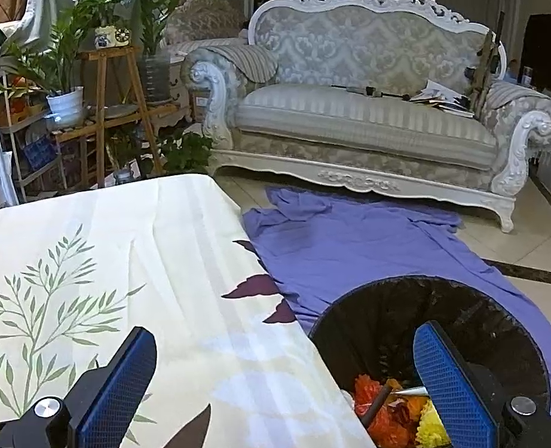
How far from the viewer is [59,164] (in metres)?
1.502

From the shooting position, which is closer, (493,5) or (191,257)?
(191,257)

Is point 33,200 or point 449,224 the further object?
point 449,224

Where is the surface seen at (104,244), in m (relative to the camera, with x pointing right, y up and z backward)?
(-0.178, -0.020, -0.354)

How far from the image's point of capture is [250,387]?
221 mm

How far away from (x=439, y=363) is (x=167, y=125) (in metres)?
2.798

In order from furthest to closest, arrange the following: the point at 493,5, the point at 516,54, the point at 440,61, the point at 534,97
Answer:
the point at 493,5 → the point at 516,54 → the point at 440,61 → the point at 534,97

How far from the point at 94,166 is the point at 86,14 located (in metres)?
0.711

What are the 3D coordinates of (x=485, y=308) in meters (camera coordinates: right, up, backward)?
(0.256, -0.102, -0.386)

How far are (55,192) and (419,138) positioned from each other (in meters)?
1.685

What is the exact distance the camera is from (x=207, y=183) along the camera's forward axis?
1.567 feet

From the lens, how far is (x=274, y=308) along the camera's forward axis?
284mm

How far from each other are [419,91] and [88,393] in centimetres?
218.8

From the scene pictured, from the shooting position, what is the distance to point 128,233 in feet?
1.224

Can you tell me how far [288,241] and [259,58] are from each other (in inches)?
44.88

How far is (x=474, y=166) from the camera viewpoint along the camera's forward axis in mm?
1490

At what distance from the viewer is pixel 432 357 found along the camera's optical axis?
9.6 centimetres

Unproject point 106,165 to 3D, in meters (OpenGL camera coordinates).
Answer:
(-0.710, 0.246, -1.411)

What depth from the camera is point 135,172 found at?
1.526 meters

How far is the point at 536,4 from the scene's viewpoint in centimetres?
279.9

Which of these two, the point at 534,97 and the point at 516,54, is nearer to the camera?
the point at 534,97

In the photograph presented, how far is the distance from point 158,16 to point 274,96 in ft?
2.187

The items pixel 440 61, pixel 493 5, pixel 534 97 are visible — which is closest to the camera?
pixel 534 97
